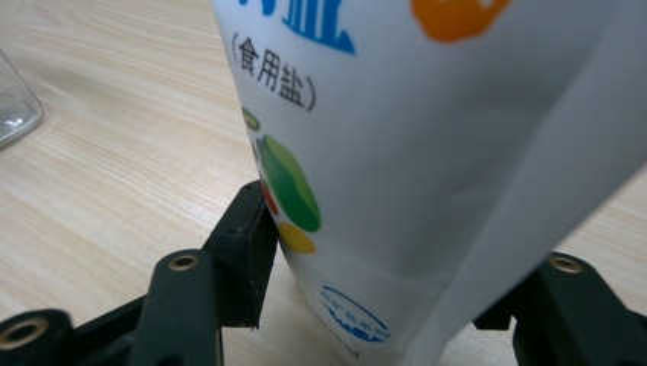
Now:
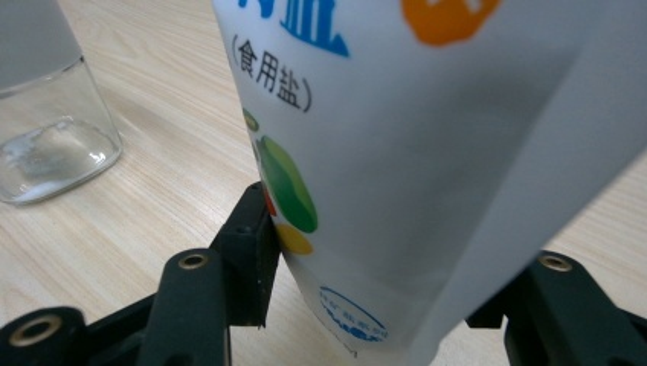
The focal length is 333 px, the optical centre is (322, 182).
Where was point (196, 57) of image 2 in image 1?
[130, 19]
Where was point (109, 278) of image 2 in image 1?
[26, 243]
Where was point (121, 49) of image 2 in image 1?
[44, 20]
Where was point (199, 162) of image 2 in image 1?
[135, 115]
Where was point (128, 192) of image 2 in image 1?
[52, 154]
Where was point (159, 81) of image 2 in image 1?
[89, 45]
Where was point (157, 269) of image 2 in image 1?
[86, 226]
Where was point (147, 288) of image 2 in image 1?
[73, 248]
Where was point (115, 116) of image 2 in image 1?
[36, 83]
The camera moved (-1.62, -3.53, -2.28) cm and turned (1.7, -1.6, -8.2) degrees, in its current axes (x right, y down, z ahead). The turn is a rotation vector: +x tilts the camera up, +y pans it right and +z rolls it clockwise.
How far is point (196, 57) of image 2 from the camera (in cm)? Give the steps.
Same point in image 1: (130, 19)
Lens distortion: small
Corrected for the turn = (130, 19) rotated by (-1.7, 1.6, 8.2) degrees = (169, 9)
Shift in y = 9 − 57 = -48 px
Pixels from centre = 9 − 182 = -173 px
Depth = (focal length × move down − pixels from centre × move ahead) / shift = (333 × (-3.53) − (-173) × (-2.28)) / (-48) = (-1175.49 − 394.44) / (-48) = -1569.93 / (-48) = 32.7 cm
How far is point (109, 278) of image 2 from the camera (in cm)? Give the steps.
Same point in image 1: (26, 243)
Lens distortion: small
Corrected for the turn = (26, 243) rotated by (-1.7, 1.6, 8.2) degrees = (35, 210)
Shift in x = 35 − 109 = -74 px
Pixels from centre = 35 − 322 = -287 px
Depth = (focal length × move right − pixels from centre × move ahead) / shift = (333 × (-1.62) − (-287) × (-2.28)) / (-74) = (-539.46 − 654.36) / (-74) = -1193.82 / (-74) = 16.1 cm
